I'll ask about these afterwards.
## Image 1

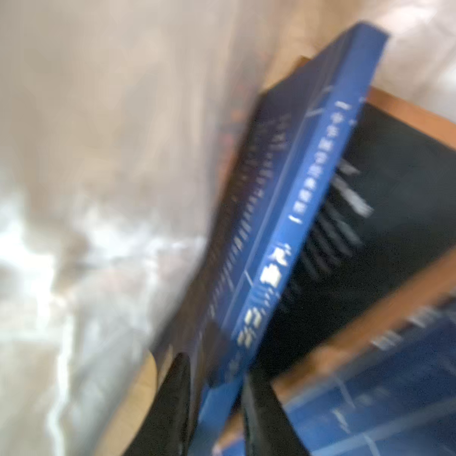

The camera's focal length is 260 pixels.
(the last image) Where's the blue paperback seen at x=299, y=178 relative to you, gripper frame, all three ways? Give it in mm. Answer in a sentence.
Travel 25 mm to the right, 64 mm up and 14 mm forward.

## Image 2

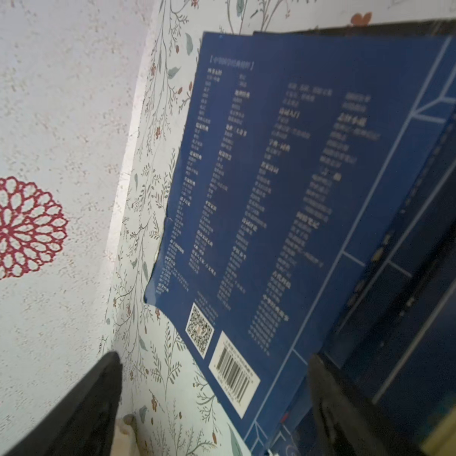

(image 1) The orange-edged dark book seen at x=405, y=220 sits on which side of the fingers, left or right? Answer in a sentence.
I'm going with right.

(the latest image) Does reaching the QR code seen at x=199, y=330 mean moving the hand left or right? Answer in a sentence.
I'm going with left.

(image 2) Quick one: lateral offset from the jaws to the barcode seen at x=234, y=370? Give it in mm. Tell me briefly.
Close to 10 mm to the right.

